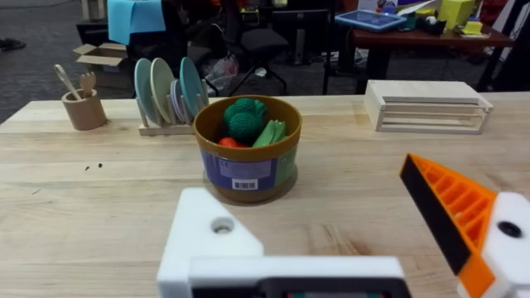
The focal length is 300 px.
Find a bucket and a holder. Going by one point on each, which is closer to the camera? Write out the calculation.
Bucket: pixel (249, 169), depth ≈ 35.6 cm
Holder: pixel (168, 129), depth ≈ 54.1 cm
Compare the depths: 35.6 < 54.1
Answer: bucket
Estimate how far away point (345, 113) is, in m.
0.60
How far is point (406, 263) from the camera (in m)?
0.33
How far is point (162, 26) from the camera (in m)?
1.73
